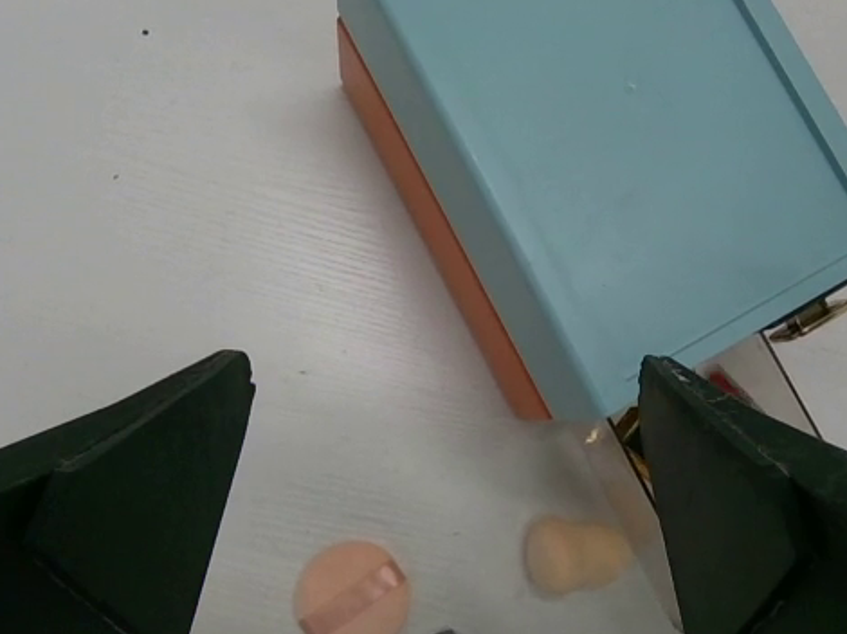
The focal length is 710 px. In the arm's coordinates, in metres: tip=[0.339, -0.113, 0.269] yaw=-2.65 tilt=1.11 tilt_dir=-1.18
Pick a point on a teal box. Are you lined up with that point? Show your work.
Teal box: pixel (649, 177)
Going straight down, the gripper lands at: (370, 419)
Offset right in the picture ≈ 0.102 m
Offset up in the picture ≈ 0.093 m
Picture right, in the arm's axes = (cos(yaw), sin(yaw)) = (cos(-2.65), sin(-2.65)) = (-0.882, -0.472)
Picture up, in the arm's axes = (-sin(yaw), cos(yaw)) = (0.472, -0.882)
Move = offset right * picture right + offset up * picture up = 0.102 * (-0.882, -0.472) + 0.093 * (0.472, -0.882) = (-0.046, -0.130) m
New position = tip + move = (0.339, -0.113) + (-0.046, -0.130) = (0.293, -0.243) m
Length of the move = sqrt((-0.046)^2 + (-0.130)^2) = 0.138 m
Lined up (within 0.02 m)? 0.138 >= 0.02, so no
